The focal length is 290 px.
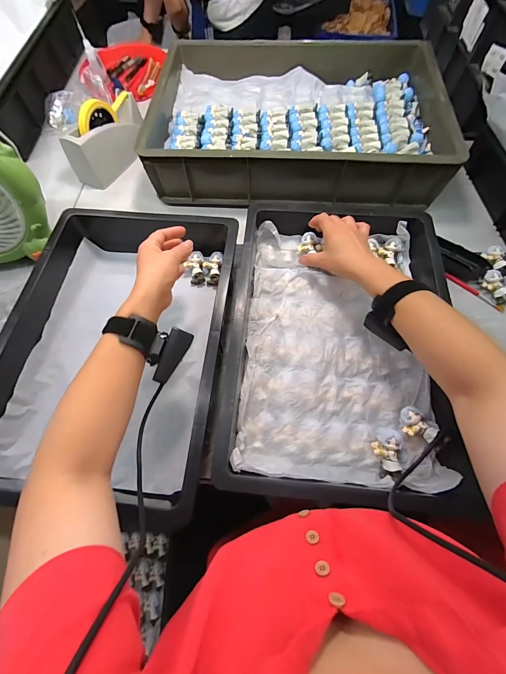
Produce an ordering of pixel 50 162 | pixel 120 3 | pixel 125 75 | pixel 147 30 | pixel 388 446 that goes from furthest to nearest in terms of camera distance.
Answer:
pixel 120 3, pixel 147 30, pixel 125 75, pixel 50 162, pixel 388 446

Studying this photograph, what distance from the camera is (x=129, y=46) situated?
0.805m

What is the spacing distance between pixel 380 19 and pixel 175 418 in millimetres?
2032

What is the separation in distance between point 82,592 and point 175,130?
709mm

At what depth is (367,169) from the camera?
530mm

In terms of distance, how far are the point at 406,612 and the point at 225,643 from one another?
0.374ft

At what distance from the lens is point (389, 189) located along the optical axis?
1.828 ft

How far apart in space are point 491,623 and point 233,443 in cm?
27.7

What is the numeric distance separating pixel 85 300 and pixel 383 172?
1.901 ft

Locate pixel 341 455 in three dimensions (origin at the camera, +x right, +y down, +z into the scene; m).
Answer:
(0.116, 0.156, 0.391)

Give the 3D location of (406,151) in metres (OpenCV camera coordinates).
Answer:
(0.288, -0.349, 0.552)

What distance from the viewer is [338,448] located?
0.393 m

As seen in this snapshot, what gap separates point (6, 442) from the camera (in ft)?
1.322

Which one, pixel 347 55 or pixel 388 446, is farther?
pixel 347 55

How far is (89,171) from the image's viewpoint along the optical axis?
23.39 inches

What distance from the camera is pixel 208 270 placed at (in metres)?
0.527

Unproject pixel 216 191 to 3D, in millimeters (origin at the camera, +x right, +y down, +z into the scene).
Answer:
(-74, -294, 591)

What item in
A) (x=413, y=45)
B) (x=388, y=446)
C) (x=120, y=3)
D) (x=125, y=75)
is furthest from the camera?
(x=120, y=3)

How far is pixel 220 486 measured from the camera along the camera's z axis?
0.318m

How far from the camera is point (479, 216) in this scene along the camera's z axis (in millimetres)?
568

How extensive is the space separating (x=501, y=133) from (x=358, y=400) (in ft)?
1.670

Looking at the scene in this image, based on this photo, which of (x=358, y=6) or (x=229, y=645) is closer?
(x=229, y=645)

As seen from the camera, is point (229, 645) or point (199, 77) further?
point (199, 77)
